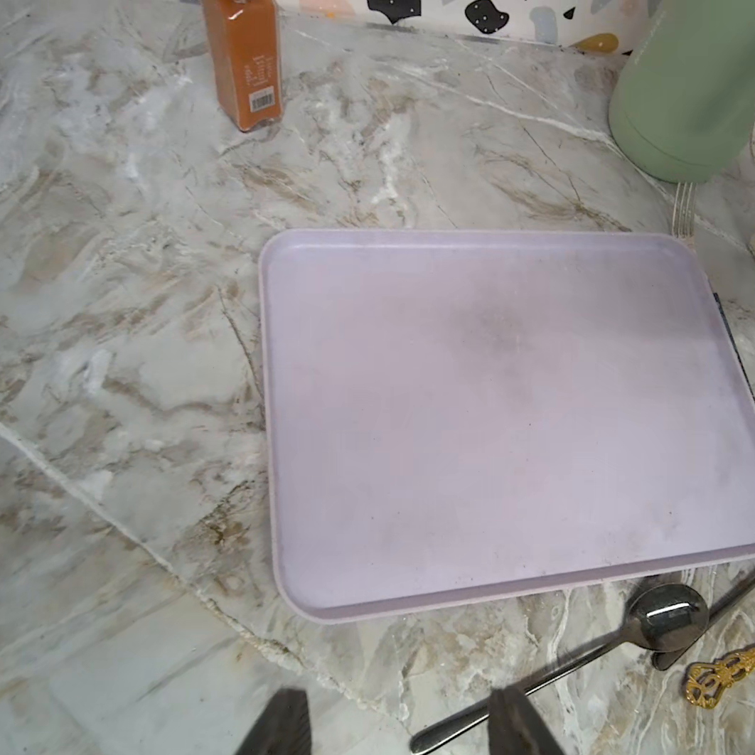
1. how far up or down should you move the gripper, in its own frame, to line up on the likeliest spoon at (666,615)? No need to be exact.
14 centimetres down
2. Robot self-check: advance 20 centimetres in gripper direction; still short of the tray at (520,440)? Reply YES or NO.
YES
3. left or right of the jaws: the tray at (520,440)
Right
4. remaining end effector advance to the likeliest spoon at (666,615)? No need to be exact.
Around 16 centimetres
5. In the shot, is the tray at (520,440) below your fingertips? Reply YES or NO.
NO
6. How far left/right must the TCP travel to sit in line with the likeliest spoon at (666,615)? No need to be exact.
16 centimetres to the right
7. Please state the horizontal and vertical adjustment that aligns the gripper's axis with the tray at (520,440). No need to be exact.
8 centimetres to the right; 7 centimetres down
